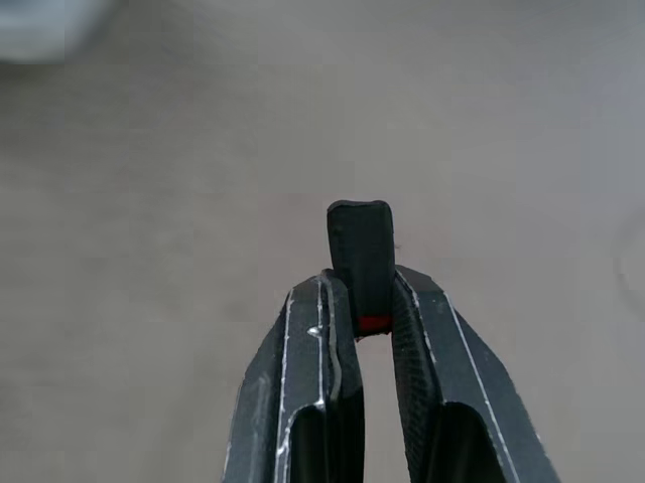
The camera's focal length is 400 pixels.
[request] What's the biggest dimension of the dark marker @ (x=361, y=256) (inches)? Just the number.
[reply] 1.2
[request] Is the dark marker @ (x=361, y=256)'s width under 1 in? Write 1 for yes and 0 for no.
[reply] 1
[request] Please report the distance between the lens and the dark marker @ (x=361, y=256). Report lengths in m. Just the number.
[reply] 0.093
